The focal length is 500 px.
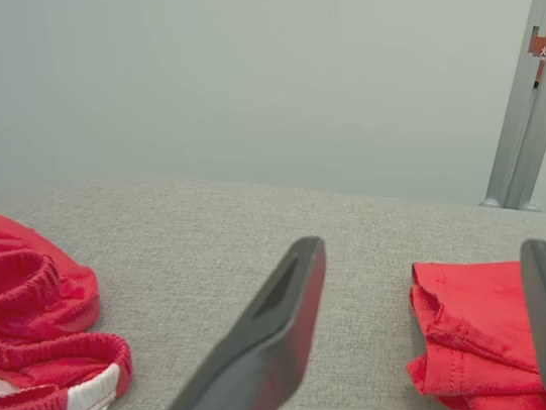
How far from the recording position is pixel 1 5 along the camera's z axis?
734 millimetres

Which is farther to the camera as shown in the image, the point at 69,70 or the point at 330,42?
the point at 69,70

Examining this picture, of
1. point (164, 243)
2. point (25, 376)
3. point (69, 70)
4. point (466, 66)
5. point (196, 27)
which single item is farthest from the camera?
point (69, 70)

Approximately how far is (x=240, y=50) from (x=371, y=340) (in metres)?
0.521

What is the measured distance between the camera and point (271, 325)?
0.084m

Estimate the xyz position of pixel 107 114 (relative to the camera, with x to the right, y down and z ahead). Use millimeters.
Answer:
(-223, -125, 773)

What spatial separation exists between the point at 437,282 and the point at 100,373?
17.7 centimetres

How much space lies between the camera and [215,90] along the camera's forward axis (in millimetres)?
726

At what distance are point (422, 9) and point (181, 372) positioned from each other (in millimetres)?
547

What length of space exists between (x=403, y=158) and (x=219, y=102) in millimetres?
269

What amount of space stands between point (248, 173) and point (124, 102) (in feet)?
0.622

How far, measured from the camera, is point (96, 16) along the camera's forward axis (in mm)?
715

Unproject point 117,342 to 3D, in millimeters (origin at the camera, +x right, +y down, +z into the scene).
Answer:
(-69, 63, 245)

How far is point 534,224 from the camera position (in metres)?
0.388

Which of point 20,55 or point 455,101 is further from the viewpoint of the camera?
point 20,55

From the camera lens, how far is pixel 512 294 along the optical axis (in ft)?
0.860

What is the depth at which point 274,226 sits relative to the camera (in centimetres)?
37.7

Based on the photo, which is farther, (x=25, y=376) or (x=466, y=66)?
(x=466, y=66)

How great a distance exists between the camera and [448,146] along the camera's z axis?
2.263ft

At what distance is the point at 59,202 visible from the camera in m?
0.424

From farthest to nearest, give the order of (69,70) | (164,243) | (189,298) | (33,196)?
1. (69,70)
2. (33,196)
3. (164,243)
4. (189,298)

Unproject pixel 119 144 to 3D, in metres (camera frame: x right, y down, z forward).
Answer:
(-0.212, -0.085, 0.791)

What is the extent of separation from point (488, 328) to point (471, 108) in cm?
50.9
